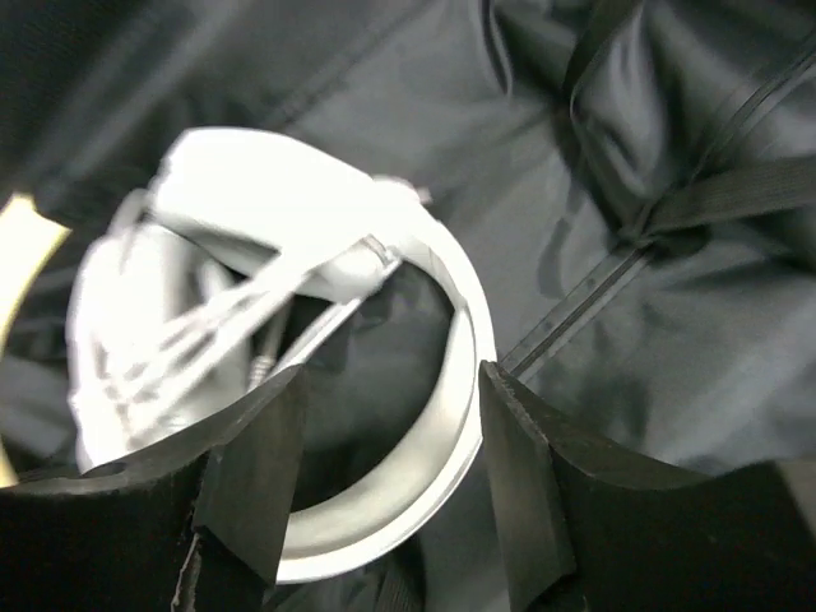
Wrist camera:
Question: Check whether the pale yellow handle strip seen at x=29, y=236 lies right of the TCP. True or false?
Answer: False.

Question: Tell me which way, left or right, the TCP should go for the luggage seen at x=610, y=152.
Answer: right

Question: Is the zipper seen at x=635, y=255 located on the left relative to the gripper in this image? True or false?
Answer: False.

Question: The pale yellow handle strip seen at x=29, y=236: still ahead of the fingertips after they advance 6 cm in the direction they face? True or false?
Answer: True.

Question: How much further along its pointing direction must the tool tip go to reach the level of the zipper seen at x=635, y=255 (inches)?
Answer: 4

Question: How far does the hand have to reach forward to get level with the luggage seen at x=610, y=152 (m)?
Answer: 0.13

